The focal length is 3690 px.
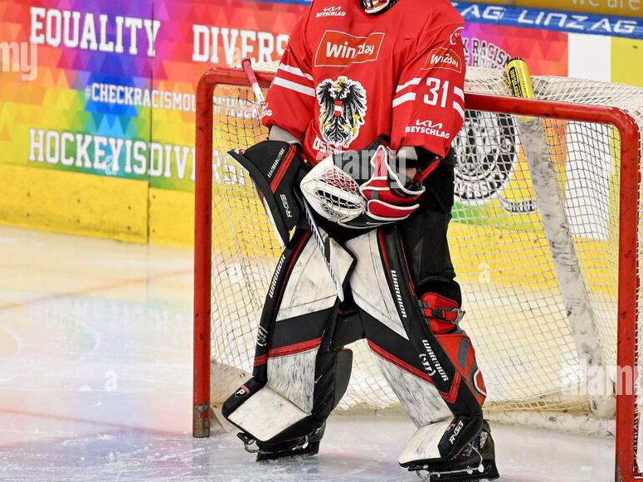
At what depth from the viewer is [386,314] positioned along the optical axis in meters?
11.1

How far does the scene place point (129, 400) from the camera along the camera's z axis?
13.1 meters

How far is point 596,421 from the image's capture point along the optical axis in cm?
1244

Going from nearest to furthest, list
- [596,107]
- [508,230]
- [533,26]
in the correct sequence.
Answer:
[596,107] < [508,230] < [533,26]

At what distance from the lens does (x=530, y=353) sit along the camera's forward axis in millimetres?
12701

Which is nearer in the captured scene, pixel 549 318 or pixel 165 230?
pixel 549 318

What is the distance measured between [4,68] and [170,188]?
4.47 ft

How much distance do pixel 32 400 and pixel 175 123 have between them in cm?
524

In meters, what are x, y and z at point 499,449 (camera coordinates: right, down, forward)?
(0.59, 0.68, 12.10)

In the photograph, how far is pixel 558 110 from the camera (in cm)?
1096

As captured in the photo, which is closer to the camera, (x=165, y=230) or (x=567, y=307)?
(x=567, y=307)

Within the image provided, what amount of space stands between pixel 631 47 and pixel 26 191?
3984mm

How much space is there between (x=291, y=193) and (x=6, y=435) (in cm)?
159

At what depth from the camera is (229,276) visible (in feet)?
42.3

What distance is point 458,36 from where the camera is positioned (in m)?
10.9

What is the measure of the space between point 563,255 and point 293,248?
40.9 inches

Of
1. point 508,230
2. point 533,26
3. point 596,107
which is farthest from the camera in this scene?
point 533,26

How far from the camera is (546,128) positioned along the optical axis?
1191 cm

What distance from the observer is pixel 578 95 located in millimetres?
11839

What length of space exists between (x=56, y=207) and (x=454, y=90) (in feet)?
27.1

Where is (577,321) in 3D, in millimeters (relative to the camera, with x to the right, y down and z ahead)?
(852, 267, 12245)

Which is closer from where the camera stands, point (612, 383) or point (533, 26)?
point (612, 383)

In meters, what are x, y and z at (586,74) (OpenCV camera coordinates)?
(1.19, -0.75, 16.51)
